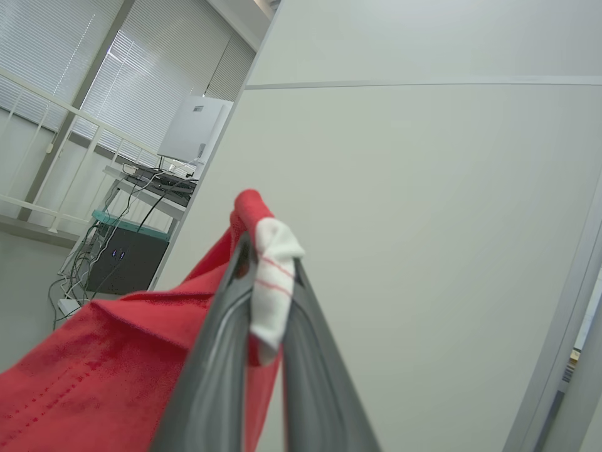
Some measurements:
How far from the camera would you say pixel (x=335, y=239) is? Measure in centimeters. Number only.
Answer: 74.3
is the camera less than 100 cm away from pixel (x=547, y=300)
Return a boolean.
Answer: true
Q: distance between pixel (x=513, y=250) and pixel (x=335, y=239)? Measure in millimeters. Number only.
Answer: 338
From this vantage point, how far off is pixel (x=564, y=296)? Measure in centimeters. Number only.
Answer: 51.5
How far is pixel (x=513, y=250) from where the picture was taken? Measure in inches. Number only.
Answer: 22.8
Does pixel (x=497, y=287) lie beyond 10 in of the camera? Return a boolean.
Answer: true
